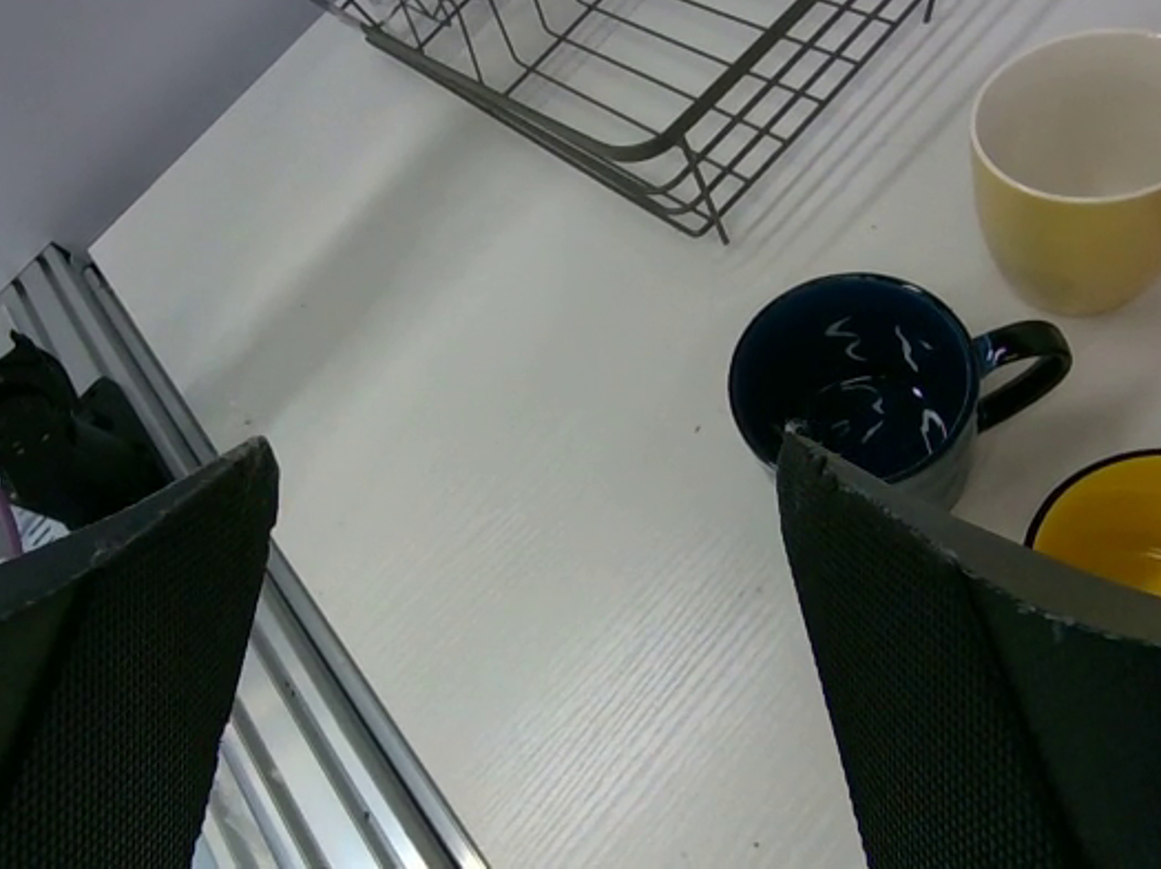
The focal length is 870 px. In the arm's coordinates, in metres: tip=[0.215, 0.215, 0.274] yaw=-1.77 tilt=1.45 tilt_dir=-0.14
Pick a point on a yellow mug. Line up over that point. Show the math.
Yellow mug: pixel (1102, 127)
Spot straight below the gripper: (788, 710)
Error right in the picture ≈ 0.167 m
Error up in the picture ≈ 0.192 m
Picture right, in the arm's axes = (cos(yaw), sin(yaw)) = (cos(-1.77), sin(-1.77)) = (-0.198, -0.980)
Picture up, in the arm's axes = (-sin(yaw), cos(yaw)) = (0.980, -0.198)
Move = error right × picture right + error up × picture up = 0.167 × (-0.198, -0.980) + 0.192 × (0.980, -0.198) = (0.155, -0.202) m
Target = tip + move = (0.215, 0.215) + (0.155, -0.202) = (0.370, 0.013) m
Length of the move = √(0.155² + (-0.202)²) = 0.255 m
Lined up to begin with (within 0.02 m)? 0.255 ≥ 0.02, so no
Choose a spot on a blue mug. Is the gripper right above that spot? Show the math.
Blue mug: pixel (856, 361)
Spot straight below the gripper: (788, 710)
Error right in the picture ≈ 0.056 m
Error up in the picture ≈ 0.128 m
Picture right, in the arm's axes = (cos(yaw), sin(yaw)) = (cos(-1.77), sin(-1.77)) = (-0.198, -0.980)
Picture up, in the arm's axes = (-sin(yaw), cos(yaw)) = (0.980, -0.198)
Move = error right × picture right + error up × picture up = 0.056 × (-0.198, -0.980) + 0.128 × (0.980, -0.198) = (0.114, -0.080) m
Target = tip + move = (0.215, 0.215) + (0.114, -0.080) = (0.329, 0.135) m
Length of the move = √(0.114² + (-0.080)²) = 0.139 m
Lined up (within 0.02 m)? 0.139 ≥ 0.02, so no
